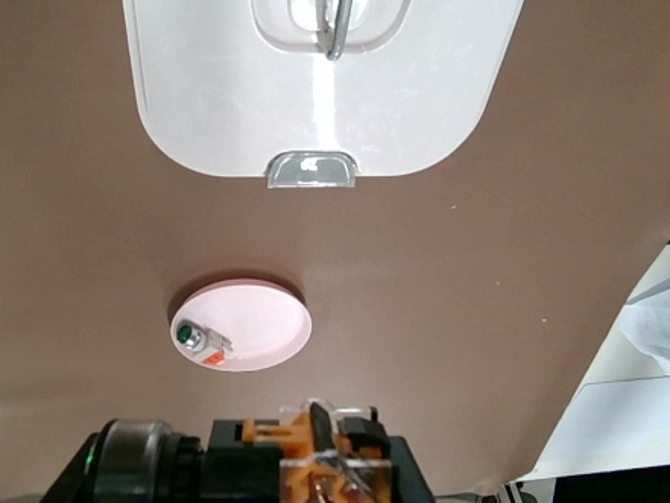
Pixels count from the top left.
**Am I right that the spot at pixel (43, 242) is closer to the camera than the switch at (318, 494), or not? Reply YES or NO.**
NO

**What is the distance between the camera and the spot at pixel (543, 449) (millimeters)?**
1222 millimeters

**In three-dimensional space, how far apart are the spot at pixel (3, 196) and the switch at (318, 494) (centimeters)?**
57.8 centimeters

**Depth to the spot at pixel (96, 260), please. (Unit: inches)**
26.0 inches

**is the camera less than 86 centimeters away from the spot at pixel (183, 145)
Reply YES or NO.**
YES

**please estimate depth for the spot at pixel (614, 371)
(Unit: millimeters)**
1041 millimeters

